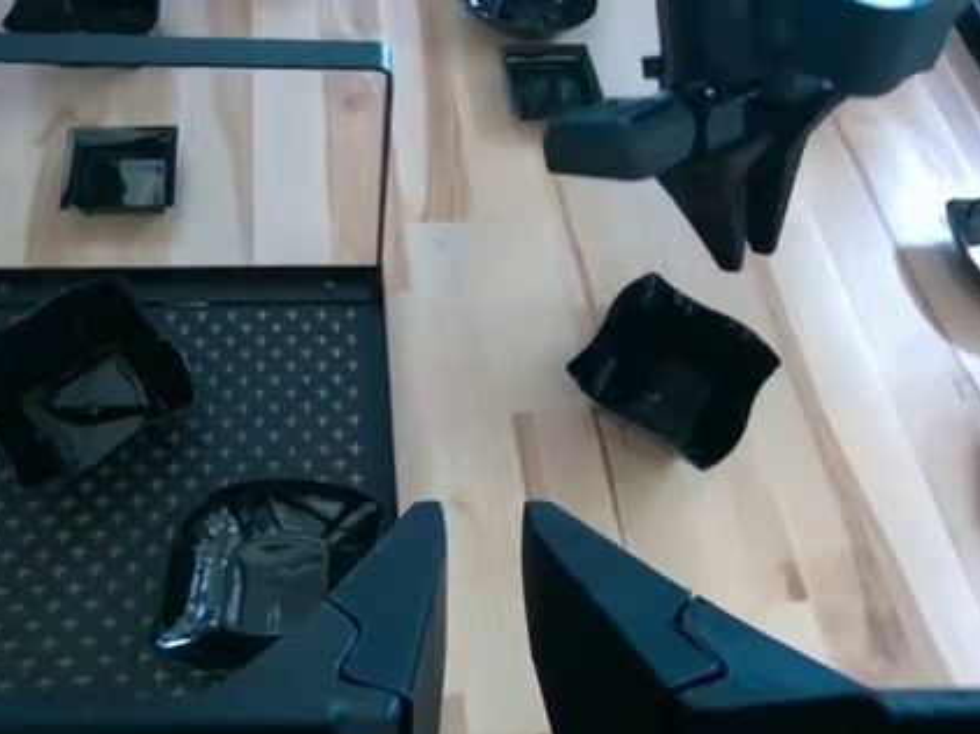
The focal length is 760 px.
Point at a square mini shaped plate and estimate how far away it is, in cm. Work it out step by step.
Position in the image: (549, 70)
Opposite edges: (510, 86), (594, 68)
Span in the image = √((594 - 510)² + (86 - 68)²) = 86 px
True span ≈ 5.9 cm
Depth = focal length × true span / span in the image = 760 × 5.9 / 86 = 52.1 cm
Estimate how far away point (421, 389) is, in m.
0.400
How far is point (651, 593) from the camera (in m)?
0.077
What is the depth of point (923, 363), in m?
0.438
